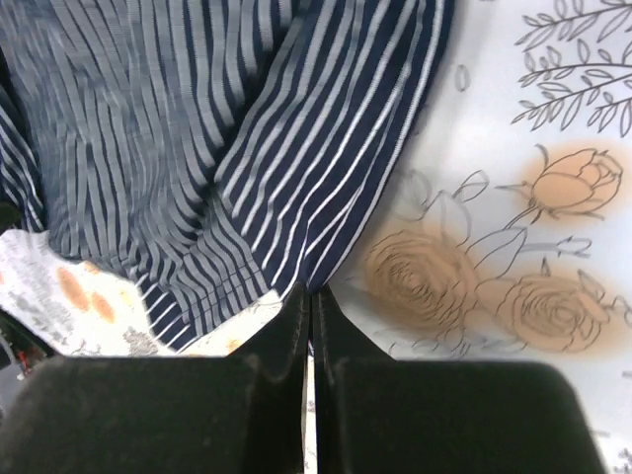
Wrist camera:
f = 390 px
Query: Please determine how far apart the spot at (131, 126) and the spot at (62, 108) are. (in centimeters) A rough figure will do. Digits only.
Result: 6
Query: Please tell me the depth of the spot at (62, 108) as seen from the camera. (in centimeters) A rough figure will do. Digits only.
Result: 20
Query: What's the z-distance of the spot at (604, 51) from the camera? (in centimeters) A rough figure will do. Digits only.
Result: 8
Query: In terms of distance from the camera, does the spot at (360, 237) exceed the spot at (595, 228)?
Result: Yes
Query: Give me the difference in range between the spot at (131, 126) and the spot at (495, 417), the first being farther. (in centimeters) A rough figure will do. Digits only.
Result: 15
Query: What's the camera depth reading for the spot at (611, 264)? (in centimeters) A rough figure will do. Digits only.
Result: 10
